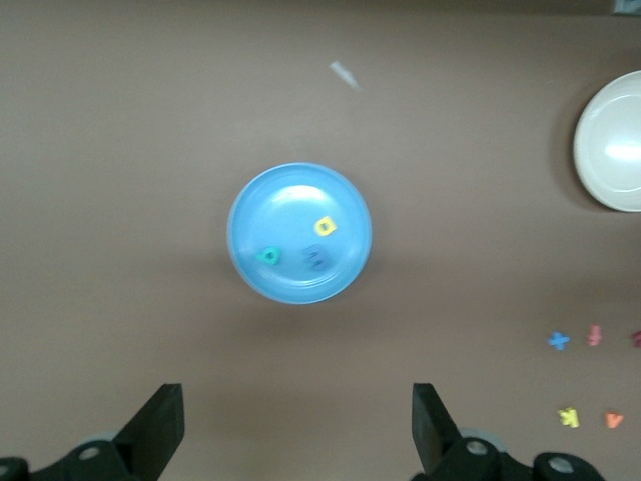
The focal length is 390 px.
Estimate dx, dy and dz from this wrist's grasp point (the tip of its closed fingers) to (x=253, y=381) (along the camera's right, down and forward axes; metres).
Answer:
(-0.097, 0.148, 0.432)

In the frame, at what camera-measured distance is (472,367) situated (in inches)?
24.01

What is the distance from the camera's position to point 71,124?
0.533 m

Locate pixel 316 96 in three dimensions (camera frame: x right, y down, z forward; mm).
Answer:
(-9, -208, 544)

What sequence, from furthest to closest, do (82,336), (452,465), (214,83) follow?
1. (82,336)
2. (214,83)
3. (452,465)

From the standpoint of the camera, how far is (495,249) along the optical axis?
586 mm

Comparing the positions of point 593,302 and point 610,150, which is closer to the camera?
point 610,150

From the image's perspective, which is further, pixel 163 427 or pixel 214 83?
pixel 214 83

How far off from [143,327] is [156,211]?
17.4 cm

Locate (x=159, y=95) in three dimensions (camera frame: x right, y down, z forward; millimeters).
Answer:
(-227, -206, 533)

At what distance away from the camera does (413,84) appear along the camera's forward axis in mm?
547

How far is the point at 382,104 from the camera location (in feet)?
1.802

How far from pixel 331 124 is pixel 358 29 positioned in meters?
0.134

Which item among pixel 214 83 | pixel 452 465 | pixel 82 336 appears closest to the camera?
pixel 452 465

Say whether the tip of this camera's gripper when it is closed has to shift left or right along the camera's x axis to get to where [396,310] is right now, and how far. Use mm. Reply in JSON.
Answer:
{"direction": "right", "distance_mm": 121}

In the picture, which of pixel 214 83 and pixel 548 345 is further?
pixel 548 345

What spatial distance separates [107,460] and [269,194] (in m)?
0.469

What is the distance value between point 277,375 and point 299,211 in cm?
25.3

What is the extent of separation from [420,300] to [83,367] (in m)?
0.519

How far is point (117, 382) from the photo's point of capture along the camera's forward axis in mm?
586

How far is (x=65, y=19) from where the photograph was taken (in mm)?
514

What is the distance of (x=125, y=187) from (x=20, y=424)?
0.401m

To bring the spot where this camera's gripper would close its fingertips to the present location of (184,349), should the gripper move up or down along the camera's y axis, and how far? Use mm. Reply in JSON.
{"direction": "down", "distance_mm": 95}

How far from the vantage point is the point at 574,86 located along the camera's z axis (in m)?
0.558

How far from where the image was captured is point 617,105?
1.822ft

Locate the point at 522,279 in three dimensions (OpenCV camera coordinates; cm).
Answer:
(30.6, 5.3, 59.4)

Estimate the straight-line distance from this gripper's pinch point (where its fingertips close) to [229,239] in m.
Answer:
0.400
